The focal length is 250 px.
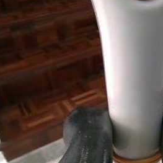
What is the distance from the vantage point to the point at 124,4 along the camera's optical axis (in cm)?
6.5

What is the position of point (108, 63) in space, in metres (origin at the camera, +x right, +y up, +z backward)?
(0.009, 0.006, -0.081)

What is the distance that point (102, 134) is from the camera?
80 millimetres

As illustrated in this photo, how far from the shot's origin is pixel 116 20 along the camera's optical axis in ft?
0.226

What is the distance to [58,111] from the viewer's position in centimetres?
117.8

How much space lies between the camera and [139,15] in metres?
0.066

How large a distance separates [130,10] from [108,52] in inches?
0.62

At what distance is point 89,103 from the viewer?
1198 mm

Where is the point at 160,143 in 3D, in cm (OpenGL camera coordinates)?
(3.0, -2.3, -9.1)

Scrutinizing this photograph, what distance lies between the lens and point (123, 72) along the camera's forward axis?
77 mm

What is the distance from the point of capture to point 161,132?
3.56 inches
